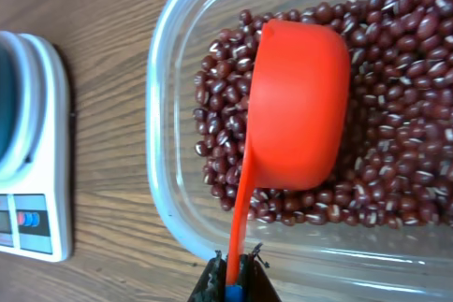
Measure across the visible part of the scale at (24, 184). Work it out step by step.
Real span ≈ 20.9 cm
Edge pixels: (21, 34), (25, 256)
Span in the image = √((25 - 21)² + (256 - 34)²) = 222 px
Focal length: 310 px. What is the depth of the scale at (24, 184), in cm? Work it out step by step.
Distance = focal length × real span / span in the image = 310 × 20.9 / 222 = 29.2 cm
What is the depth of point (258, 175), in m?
0.102
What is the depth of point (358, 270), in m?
0.147
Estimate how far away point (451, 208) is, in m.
0.103
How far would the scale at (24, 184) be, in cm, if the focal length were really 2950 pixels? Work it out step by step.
Distance = focal length × real span / span in the image = 2950 × 20.9 / 222 = 277.7 cm
